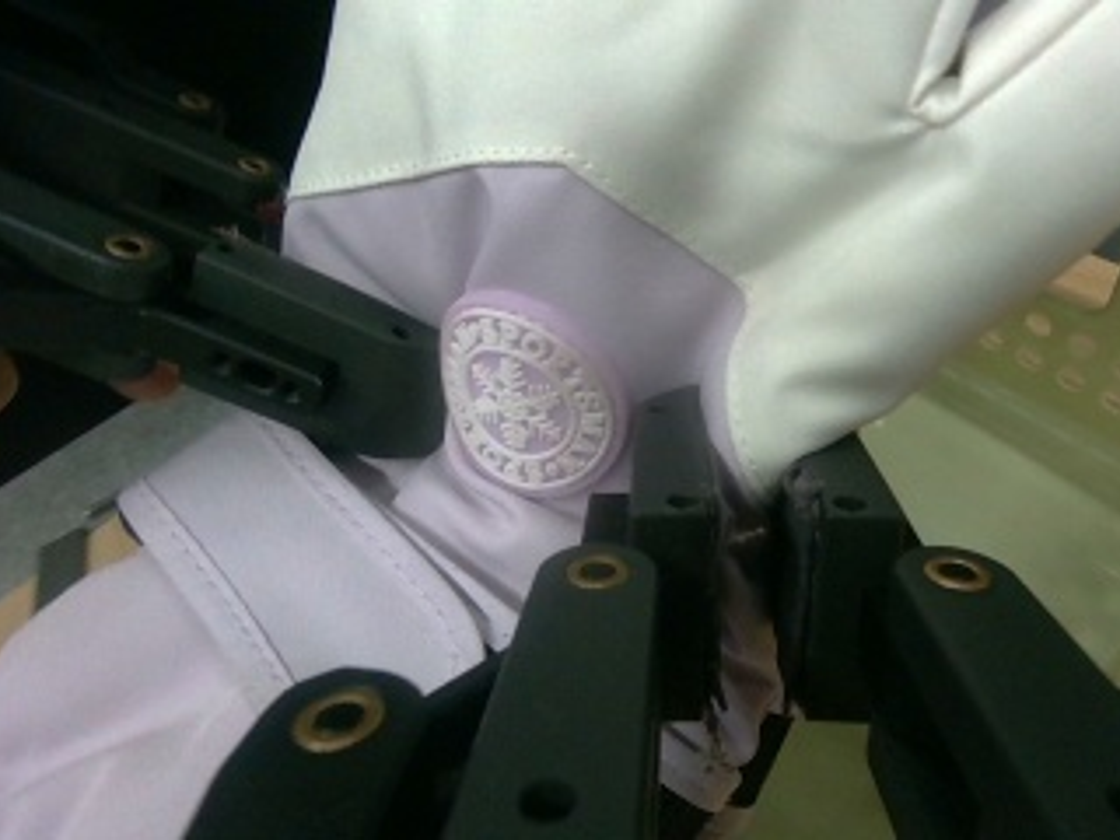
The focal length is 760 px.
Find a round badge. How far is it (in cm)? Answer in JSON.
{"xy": [530, 393], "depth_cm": 9.7}
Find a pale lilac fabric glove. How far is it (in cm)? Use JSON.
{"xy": [733, 201], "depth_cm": 8.6}
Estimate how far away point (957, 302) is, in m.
0.082
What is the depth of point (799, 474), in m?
0.088
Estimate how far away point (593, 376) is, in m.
0.096
